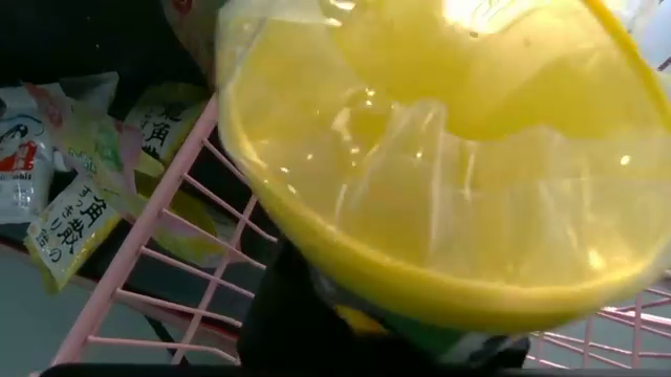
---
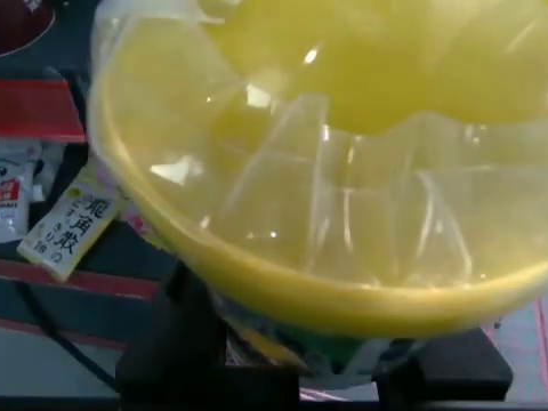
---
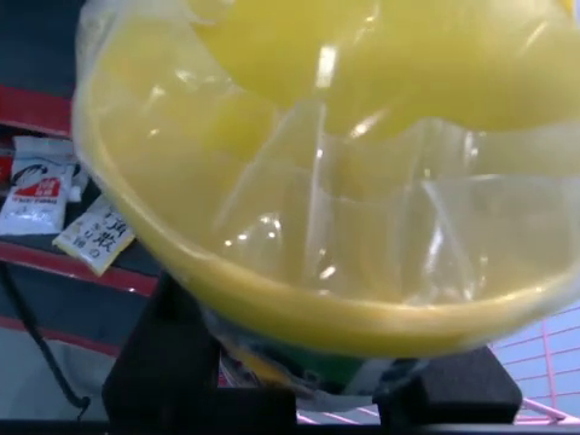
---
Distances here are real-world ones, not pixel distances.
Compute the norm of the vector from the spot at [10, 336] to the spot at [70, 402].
I get 10.7 inches.

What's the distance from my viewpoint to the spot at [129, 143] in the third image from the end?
I'd say 8.6 inches.

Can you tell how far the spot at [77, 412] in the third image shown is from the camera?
39.1 inches, roughly.

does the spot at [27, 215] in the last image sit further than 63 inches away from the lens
no

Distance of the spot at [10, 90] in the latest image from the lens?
It's 15.2 inches away.

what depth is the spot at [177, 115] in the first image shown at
That's 18.6 inches.

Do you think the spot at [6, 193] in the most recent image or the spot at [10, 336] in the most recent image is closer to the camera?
The spot at [6, 193] in the most recent image.

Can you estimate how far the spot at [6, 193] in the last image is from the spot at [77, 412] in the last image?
roughly 23.8 inches

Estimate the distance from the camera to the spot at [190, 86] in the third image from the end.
I'd say 19.8 inches.

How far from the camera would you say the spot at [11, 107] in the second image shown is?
Close to 9.4 inches.

